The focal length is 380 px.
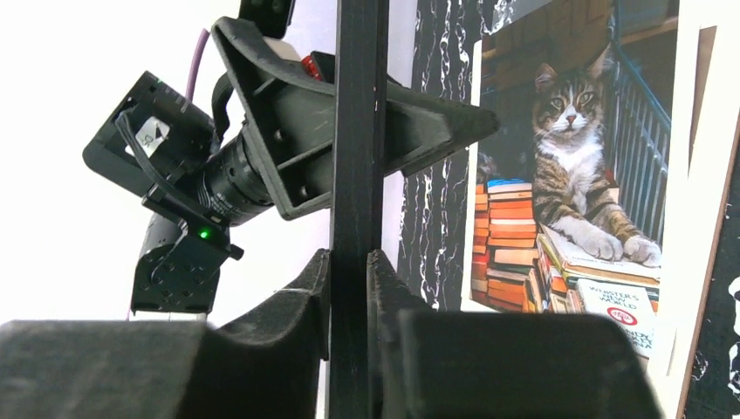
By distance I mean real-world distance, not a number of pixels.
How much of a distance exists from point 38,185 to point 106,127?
505 mm

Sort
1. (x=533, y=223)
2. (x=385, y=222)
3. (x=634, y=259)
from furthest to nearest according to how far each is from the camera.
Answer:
(x=385, y=222) > (x=533, y=223) > (x=634, y=259)

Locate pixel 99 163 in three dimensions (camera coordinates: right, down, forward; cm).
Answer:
(-17.2, -3.2, 23.7)

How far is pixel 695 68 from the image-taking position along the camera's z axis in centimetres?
31.5

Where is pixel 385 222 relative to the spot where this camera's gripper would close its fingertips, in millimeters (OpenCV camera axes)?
(42, 3, 736)

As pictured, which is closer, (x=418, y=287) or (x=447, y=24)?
(x=447, y=24)

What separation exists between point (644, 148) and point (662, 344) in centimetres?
17.7

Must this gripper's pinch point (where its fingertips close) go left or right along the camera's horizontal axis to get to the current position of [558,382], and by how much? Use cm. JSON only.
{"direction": "right", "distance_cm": 2.3}

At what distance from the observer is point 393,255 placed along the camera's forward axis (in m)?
0.836

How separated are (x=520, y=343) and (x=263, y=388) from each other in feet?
0.123

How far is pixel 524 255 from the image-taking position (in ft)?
1.589

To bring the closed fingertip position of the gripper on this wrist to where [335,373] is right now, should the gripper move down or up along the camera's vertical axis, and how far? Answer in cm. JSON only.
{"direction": "down", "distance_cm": 3.5}

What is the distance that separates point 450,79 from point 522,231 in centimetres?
30.3

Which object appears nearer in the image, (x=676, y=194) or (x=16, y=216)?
(x=676, y=194)

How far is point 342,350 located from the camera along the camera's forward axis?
0.126m

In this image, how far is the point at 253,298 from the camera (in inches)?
28.72

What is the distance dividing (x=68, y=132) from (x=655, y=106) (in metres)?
0.778

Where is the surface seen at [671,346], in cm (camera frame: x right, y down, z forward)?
(26.2, 11.6, 32.6)

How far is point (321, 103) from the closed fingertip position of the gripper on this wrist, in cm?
7.5

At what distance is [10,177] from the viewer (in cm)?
57.2

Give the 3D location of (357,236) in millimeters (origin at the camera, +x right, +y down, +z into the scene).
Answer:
(-5, 8, 132)

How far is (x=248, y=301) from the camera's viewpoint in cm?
72.6

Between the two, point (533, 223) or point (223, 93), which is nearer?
point (223, 93)

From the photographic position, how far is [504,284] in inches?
20.29

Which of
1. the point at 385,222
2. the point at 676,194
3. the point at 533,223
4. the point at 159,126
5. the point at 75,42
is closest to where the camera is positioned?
the point at 159,126

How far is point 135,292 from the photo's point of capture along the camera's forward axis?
268mm

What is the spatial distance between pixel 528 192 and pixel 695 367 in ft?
0.786
